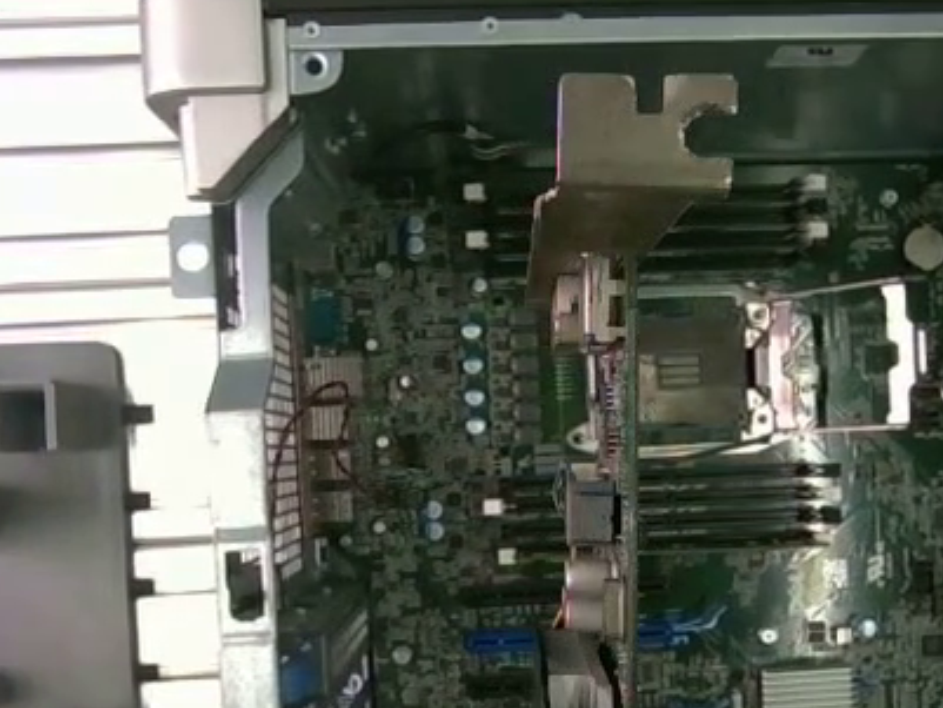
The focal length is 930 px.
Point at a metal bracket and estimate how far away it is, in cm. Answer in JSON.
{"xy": [212, 59], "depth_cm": 25.5}
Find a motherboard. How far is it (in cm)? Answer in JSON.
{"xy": [810, 372], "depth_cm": 41.3}
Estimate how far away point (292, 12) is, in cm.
25.6
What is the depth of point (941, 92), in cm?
32.4
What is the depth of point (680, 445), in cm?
41.3
